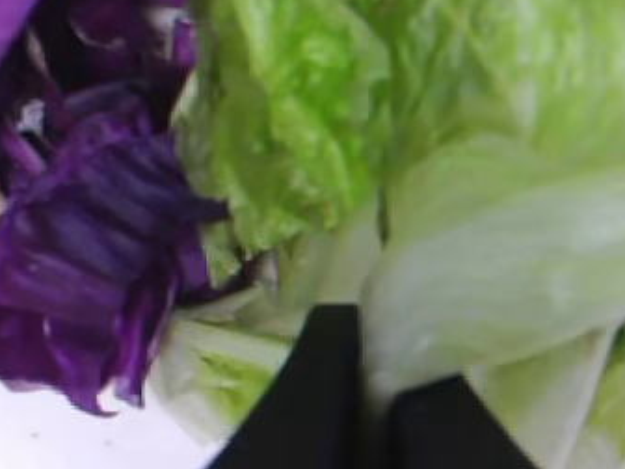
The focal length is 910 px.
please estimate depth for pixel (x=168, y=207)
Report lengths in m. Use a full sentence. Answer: From the viewpoint of this photo, pixel (x=168, y=207) is 0.151m away.
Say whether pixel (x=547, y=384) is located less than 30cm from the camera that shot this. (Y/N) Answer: Y
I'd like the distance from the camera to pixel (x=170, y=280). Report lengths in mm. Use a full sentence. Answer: From the viewpoint of this photo, pixel (x=170, y=280) is 166mm away.
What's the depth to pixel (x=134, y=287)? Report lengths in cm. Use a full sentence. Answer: Looking through the camera, pixel (x=134, y=287) is about 15.8cm away.
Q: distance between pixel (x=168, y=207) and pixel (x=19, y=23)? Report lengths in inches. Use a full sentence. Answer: Between pixel (x=168, y=207) and pixel (x=19, y=23), the distance is 1.5in.
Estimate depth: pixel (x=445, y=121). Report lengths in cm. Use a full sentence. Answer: In camera coordinates, pixel (x=445, y=121) has a depth of 11.4cm.
